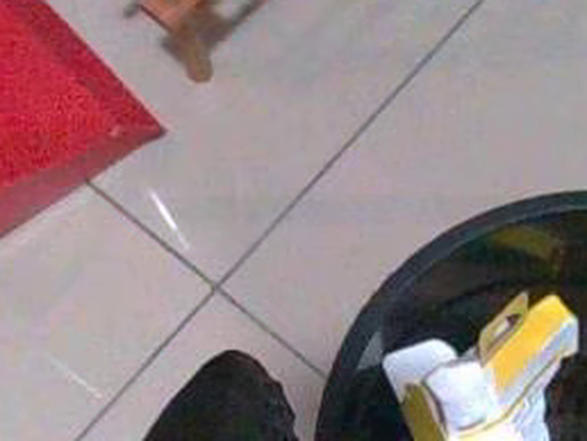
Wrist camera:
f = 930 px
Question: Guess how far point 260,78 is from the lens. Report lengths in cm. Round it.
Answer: 81 cm

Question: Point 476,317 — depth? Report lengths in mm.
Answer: 488 mm

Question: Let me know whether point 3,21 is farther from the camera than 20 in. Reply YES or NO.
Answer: YES

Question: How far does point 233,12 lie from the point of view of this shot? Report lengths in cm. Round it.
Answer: 84 cm

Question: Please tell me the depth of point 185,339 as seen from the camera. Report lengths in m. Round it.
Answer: 0.72 m

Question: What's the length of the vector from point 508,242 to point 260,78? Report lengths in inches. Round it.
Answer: 16 in

